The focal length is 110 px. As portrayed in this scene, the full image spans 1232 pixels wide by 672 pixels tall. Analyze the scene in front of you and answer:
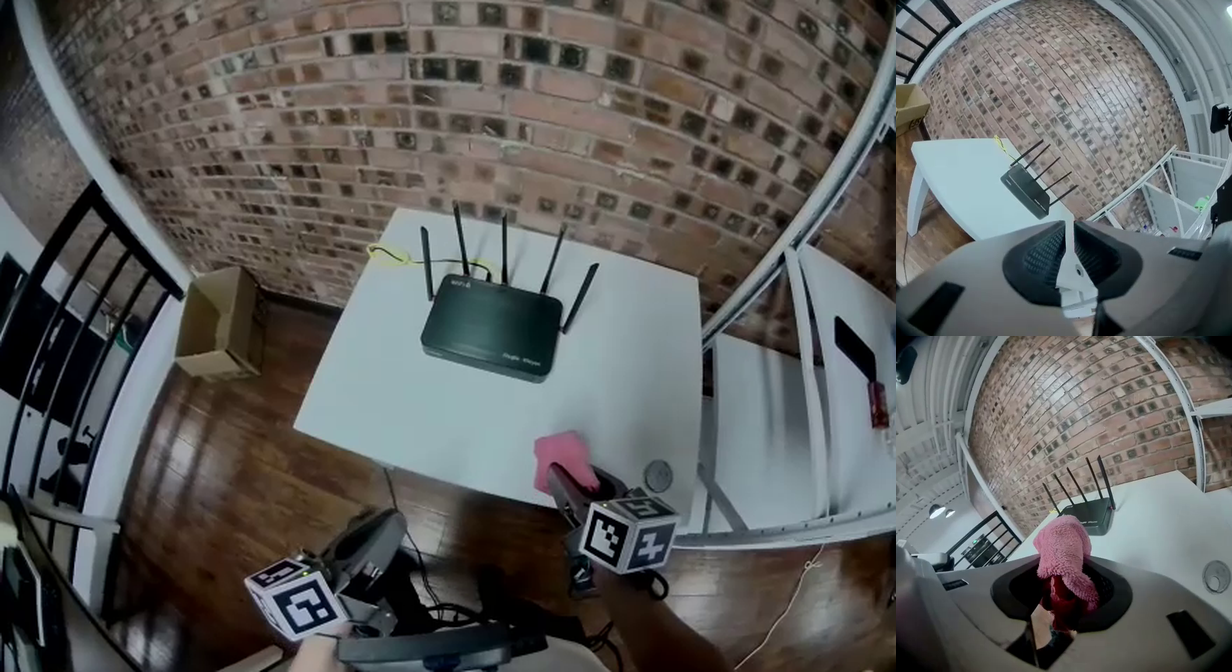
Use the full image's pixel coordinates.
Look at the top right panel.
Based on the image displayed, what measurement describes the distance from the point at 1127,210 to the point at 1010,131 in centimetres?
130.8

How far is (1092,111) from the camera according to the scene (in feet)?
2.397

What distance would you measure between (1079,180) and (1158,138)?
0.912 m

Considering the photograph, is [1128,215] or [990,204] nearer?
[990,204]

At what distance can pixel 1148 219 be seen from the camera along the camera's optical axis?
1077 mm

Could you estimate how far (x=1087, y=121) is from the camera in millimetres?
746

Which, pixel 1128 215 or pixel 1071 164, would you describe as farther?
pixel 1128 215

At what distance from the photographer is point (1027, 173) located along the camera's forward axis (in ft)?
1.834

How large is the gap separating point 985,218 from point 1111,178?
0.886m

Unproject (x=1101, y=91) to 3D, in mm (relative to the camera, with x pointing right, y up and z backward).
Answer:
(286, 595, -698)

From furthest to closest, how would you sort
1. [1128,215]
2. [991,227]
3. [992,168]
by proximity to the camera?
1. [1128,215]
2. [992,168]
3. [991,227]

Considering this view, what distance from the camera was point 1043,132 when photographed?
2.427ft

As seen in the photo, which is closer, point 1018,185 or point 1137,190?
point 1018,185

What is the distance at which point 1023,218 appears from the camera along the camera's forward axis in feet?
1.241

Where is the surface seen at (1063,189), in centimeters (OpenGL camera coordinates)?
(-0.7, -17.2, -85.5)

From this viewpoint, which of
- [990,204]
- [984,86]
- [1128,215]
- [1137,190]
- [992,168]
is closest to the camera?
[990,204]

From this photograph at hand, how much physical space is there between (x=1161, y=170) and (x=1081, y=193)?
93.5 cm

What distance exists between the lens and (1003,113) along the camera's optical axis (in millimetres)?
682

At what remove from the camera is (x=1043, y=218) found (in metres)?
0.492

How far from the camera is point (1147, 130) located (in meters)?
0.798

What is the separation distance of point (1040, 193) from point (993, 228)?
30.3 centimetres

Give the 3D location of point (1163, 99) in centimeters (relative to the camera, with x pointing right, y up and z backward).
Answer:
(101.4, 71.2, -73.3)

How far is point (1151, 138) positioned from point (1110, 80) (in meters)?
0.651
